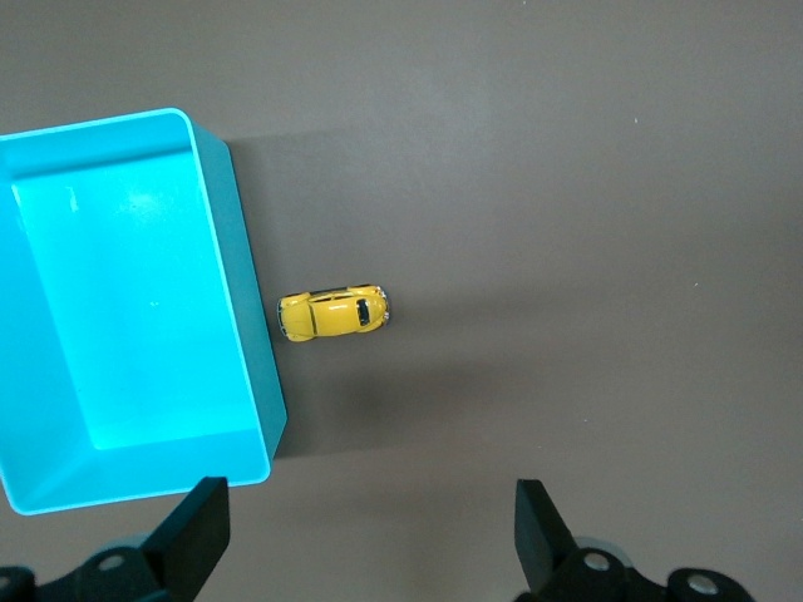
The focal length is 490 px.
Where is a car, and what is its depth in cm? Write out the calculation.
Pixel: (333, 312)
Endpoints: (278, 320), (388, 305)
Size in the image = √((388 − 278)² + (320 − 305)²) = 111 px
True size ≈ 10.9 cm
Distance from the camera = focal length × true size / size in the image = 490 × 10.9 / 111 = 48.1 cm
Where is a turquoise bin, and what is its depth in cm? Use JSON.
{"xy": [141, 391], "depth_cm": 52.0}
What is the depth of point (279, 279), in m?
0.50
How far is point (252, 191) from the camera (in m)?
0.48
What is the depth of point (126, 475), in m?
0.46
